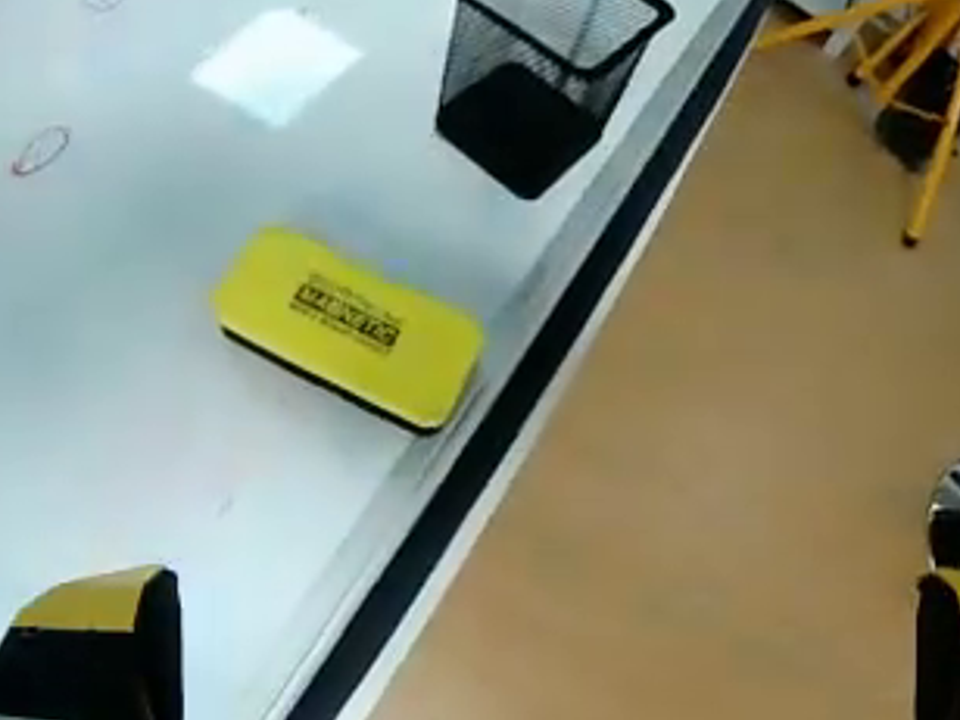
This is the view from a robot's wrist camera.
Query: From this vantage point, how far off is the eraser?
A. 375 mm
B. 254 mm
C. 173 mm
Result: B. 254 mm
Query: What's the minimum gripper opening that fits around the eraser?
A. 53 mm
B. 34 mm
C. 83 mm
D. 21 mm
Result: A. 53 mm
